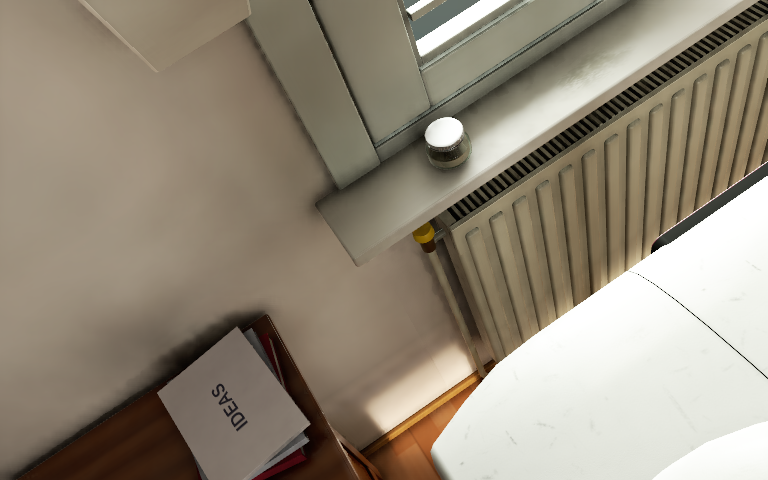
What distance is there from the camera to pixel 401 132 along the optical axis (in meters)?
1.055

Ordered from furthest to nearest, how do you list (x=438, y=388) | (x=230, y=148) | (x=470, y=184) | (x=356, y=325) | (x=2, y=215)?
1. (x=438, y=388)
2. (x=356, y=325)
3. (x=470, y=184)
4. (x=230, y=148)
5. (x=2, y=215)

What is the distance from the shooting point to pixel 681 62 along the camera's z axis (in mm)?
1193

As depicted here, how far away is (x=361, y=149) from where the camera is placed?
1029 millimetres

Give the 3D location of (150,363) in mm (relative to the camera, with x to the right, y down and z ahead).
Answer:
(-384, 203, 1129)

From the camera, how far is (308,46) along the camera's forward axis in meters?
0.862

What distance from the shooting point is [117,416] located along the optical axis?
1.137 m

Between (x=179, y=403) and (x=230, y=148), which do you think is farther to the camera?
(x=179, y=403)

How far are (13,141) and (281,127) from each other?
327mm

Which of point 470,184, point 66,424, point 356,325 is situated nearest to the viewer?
point 470,184

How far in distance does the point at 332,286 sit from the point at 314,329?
11.2 centimetres

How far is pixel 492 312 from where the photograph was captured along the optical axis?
4.557 feet

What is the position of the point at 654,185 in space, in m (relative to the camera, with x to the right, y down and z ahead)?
(0.540, -0.109, 1.371)

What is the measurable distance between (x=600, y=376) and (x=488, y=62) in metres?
0.758

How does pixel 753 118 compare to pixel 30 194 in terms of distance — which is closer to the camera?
pixel 30 194

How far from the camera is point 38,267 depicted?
2.931ft

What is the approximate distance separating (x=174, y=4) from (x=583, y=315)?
0.390 meters

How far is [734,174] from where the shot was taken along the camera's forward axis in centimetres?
153.0

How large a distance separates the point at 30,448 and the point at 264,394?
0.422 metres

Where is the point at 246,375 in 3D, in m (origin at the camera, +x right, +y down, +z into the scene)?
(-0.211, 0.208, 1.055)

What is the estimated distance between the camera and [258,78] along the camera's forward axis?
0.871 meters

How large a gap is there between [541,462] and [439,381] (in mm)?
1383

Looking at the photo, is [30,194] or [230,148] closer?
[30,194]
